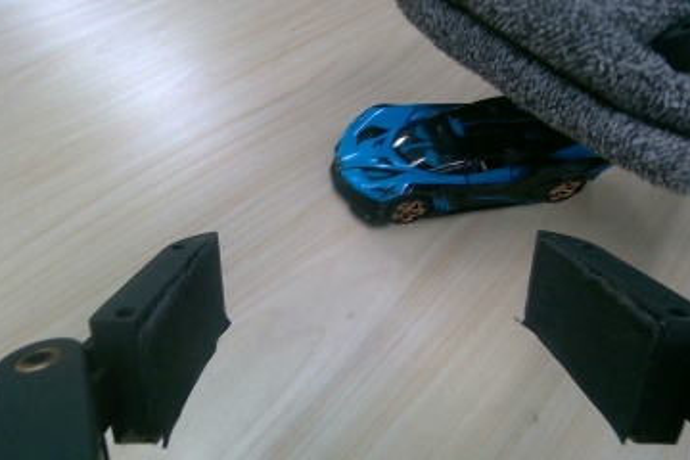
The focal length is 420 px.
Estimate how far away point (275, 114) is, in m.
0.262
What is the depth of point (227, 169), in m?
0.235
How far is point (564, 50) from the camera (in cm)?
13.7
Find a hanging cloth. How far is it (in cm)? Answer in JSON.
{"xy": [597, 66], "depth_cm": 13.4}
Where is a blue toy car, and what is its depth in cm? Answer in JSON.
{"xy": [449, 160], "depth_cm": 21.4}
